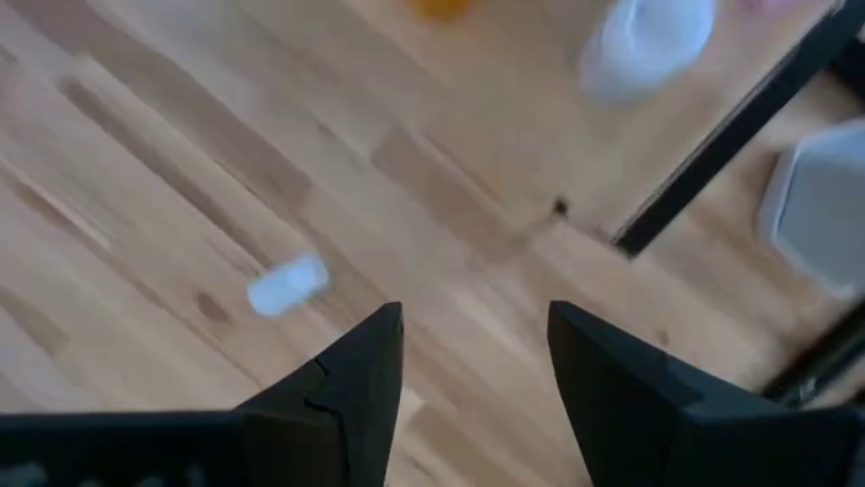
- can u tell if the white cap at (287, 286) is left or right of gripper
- Left
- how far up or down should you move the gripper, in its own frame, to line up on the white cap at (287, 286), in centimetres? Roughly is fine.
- 11 centimetres down
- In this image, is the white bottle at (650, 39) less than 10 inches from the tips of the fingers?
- Yep
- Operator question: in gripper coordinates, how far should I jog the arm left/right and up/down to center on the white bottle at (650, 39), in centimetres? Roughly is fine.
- 6 centimetres to the right, 7 centimetres up
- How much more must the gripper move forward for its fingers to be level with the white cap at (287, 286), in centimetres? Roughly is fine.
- About 25 centimetres
